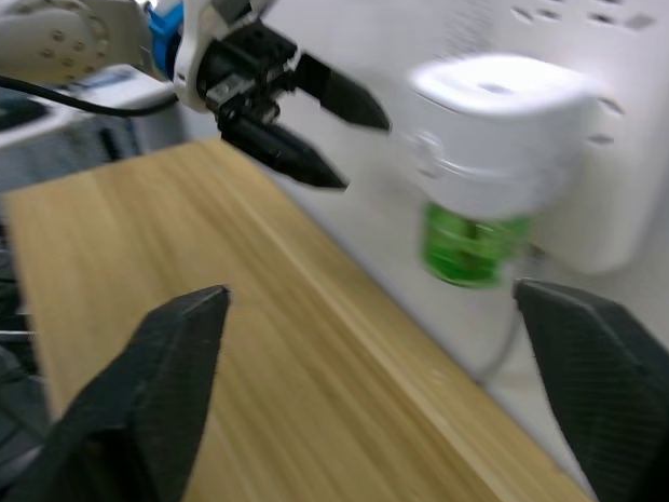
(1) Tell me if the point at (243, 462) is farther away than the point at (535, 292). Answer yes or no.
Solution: Yes.
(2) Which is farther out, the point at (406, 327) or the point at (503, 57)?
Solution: point at (406, 327)
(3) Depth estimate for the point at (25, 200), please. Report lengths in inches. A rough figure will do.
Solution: 20
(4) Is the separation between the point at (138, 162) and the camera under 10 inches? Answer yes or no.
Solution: No.
